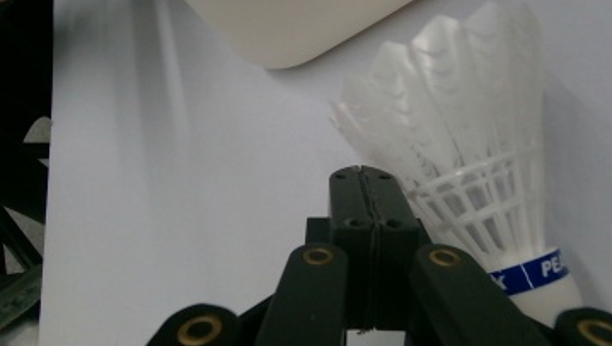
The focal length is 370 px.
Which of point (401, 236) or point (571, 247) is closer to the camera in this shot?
point (401, 236)

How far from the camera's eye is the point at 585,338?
50mm

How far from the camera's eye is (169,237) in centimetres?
16.9

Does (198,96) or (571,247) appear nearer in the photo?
(571,247)

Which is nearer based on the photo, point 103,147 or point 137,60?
point 103,147

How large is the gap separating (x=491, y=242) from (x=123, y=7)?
0.975 feet

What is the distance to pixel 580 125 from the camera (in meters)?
0.12

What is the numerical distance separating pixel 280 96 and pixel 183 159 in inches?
2.28

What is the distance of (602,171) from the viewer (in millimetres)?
107

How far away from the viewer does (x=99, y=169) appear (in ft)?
0.69

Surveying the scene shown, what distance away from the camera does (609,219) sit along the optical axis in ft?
0.33

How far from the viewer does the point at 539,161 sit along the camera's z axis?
0.10 metres

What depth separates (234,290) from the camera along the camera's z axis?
0.14 m

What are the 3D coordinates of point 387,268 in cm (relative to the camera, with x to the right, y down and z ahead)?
(1.7, 2.0, 7.5)

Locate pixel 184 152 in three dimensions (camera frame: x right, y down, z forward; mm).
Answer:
(-60, -10, 188)

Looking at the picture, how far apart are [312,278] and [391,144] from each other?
65mm

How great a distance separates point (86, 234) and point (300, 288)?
17.4 centimetres

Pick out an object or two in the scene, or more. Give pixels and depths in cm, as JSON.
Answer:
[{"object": "shuttlecock", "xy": [462, 169], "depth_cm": 9.4}]
